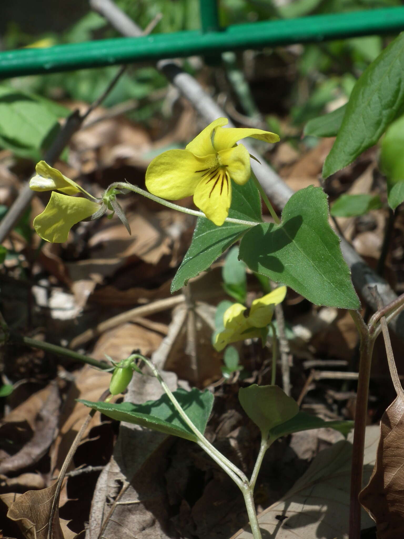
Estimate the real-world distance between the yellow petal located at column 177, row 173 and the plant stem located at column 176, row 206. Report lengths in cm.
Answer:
Estimated: 0.6 centimeters.
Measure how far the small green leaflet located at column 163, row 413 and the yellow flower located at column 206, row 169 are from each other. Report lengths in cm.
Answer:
Close to 4.5 centimeters.
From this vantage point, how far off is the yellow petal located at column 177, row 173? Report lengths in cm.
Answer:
10.9 centimeters or so.
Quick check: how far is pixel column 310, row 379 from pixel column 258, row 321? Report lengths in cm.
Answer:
About 3.7 centimeters, straight-line.
